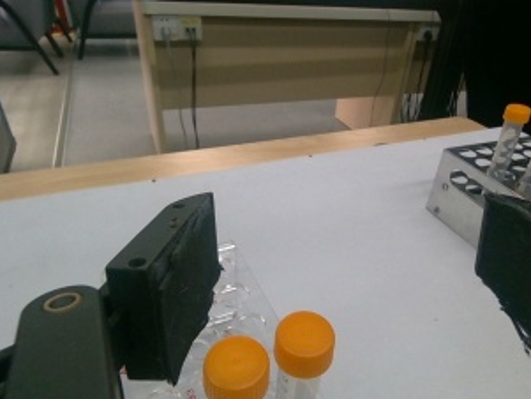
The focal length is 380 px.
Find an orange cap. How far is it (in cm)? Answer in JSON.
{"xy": [237, 361], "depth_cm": 12.1}
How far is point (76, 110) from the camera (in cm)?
232.3
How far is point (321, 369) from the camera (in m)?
0.128
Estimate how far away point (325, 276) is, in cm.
32.9
